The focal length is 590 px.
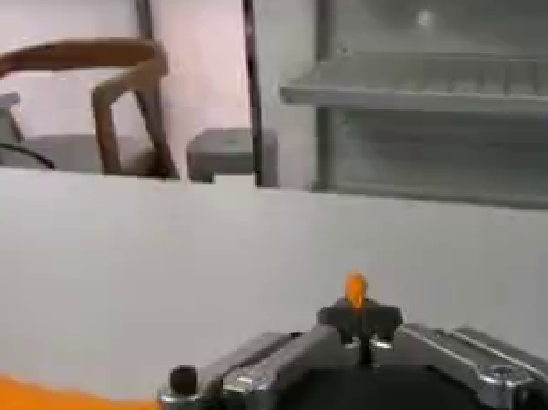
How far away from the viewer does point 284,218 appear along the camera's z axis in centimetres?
52.8

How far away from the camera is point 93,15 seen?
2.129 meters

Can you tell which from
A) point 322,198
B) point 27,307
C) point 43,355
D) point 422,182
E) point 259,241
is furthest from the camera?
point 422,182

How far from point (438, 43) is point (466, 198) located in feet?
1.373

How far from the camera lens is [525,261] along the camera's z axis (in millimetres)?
425

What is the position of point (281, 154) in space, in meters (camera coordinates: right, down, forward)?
(0.020, -0.115, 1.343)

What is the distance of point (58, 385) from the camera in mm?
344

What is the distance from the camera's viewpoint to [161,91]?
83.71 inches

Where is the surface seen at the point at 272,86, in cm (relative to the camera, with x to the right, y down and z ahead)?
(0.0, -25.3, 126.4)

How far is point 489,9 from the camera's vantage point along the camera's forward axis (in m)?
1.383

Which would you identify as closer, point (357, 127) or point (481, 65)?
point (481, 65)

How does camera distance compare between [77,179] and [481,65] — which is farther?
[481,65]

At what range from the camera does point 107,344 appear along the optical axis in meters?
0.375

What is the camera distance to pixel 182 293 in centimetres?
42.6

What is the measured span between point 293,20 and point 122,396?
1145 millimetres

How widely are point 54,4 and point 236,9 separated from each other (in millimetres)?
715

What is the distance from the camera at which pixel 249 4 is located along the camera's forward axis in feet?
3.727

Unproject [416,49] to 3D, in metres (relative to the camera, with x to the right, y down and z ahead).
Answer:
(0.372, -0.405, 1.493)

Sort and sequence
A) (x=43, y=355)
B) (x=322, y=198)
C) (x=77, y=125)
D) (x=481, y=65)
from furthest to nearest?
1. (x=77, y=125)
2. (x=481, y=65)
3. (x=322, y=198)
4. (x=43, y=355)

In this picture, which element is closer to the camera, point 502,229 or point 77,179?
point 502,229

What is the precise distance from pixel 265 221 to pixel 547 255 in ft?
0.770

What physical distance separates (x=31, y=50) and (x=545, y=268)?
5.996ft

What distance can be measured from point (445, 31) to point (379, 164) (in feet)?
1.310
